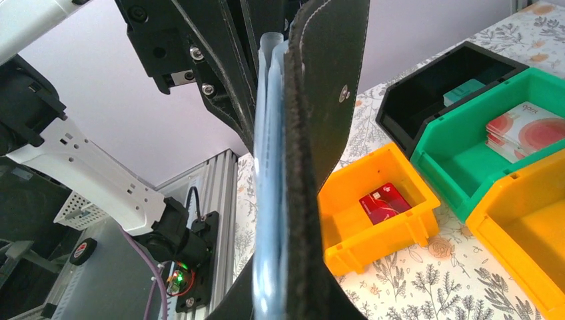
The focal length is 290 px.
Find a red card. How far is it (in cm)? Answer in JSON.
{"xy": [384, 201], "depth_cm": 41.0}
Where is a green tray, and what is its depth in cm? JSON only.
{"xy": [466, 173], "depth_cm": 39.4}
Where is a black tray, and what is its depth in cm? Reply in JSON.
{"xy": [426, 93], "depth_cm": 49.1}
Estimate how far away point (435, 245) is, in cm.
35.9
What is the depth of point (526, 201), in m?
0.307
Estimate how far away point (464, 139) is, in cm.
40.1
